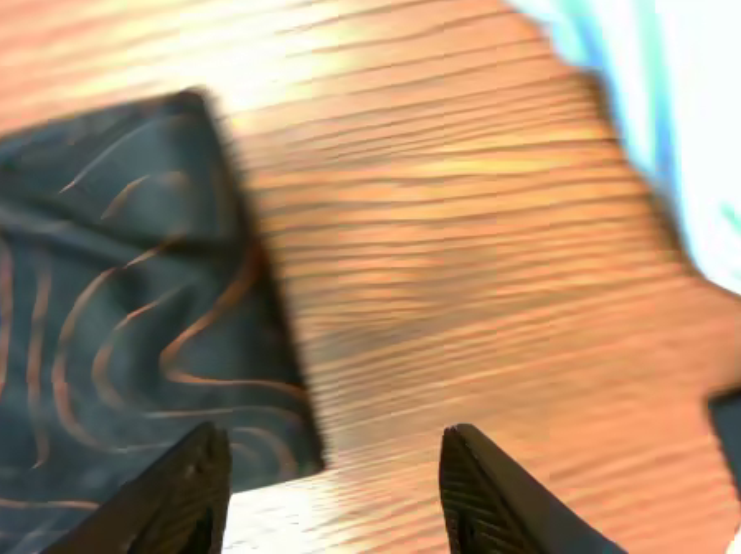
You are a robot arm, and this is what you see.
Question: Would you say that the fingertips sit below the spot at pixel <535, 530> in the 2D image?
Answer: No.

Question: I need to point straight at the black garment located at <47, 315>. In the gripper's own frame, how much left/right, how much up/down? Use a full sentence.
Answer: To center the black garment located at <47, 315> on the tool axis, the gripper moves 108 millimetres left and 32 millimetres down.

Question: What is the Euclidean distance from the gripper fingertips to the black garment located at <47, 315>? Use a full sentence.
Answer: Right now, the black garment located at <47, 315> is 150 millimetres from the gripper tips.

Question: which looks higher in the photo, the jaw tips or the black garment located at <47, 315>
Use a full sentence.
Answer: The black garment located at <47, 315> is higher in the photo.

